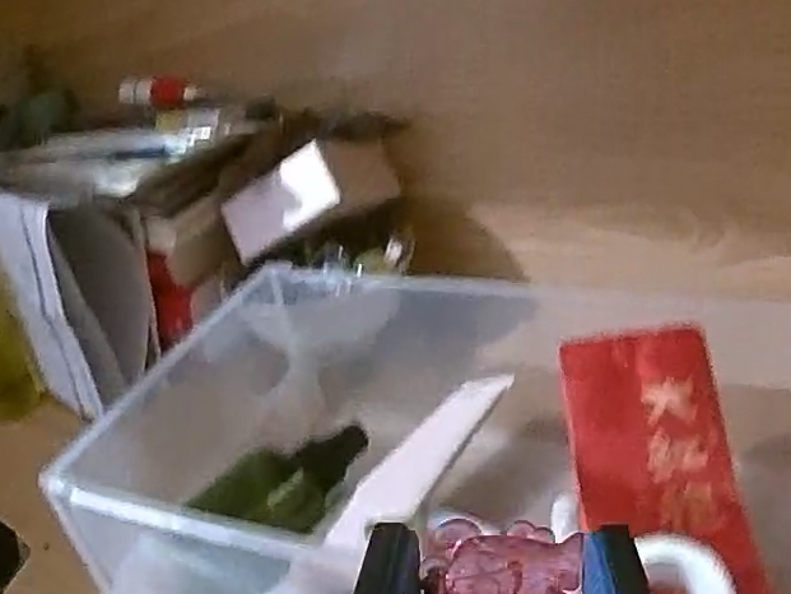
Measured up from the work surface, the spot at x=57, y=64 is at 17.9 cm.
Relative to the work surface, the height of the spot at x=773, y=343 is 6.0 cm.
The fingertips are 12.9 cm off the work surface.
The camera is 22.9 cm above the work surface.
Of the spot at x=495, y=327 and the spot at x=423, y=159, the spot at x=423, y=159 is higher.
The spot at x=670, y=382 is 6.8 cm above the work surface.
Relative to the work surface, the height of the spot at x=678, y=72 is 14.3 cm.
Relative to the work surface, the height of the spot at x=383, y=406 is 0.0 cm.
